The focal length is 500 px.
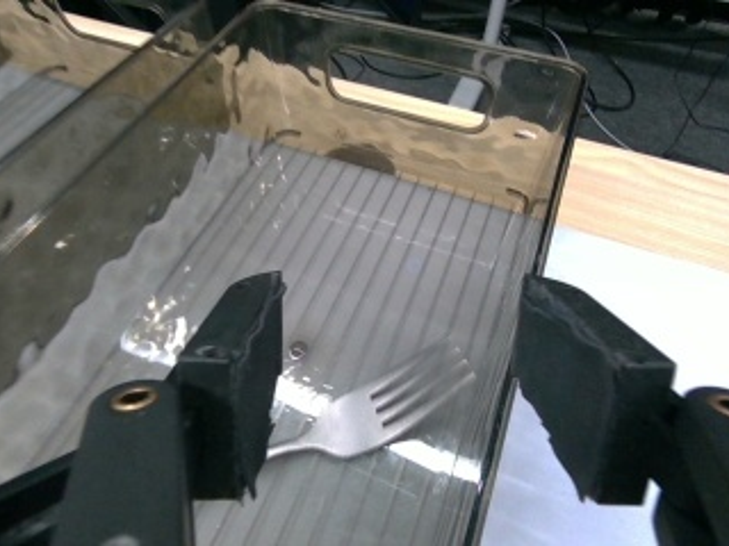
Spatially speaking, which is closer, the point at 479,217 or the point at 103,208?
the point at 103,208

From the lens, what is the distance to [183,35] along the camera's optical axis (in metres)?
0.23

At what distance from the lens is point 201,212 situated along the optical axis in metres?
0.24

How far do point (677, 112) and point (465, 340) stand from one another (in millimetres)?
1424

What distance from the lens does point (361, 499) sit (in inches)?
6.90

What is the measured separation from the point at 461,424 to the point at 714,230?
18.3cm

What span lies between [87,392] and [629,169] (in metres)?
0.30

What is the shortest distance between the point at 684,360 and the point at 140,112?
239 millimetres

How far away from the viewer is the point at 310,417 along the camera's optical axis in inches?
7.59

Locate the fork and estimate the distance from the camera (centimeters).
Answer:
(370, 417), 18.8 centimeters

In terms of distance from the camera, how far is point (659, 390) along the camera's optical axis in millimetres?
69

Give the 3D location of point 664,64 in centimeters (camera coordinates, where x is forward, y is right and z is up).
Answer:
(142.9, 85.4, 59.6)

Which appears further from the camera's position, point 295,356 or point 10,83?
point 10,83

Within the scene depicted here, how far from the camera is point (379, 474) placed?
180 mm

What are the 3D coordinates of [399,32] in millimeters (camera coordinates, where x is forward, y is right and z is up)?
(218, 15, 106)

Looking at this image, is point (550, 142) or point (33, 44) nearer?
point (550, 142)

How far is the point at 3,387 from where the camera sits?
0.534 ft

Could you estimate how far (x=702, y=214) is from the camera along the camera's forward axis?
0.27m
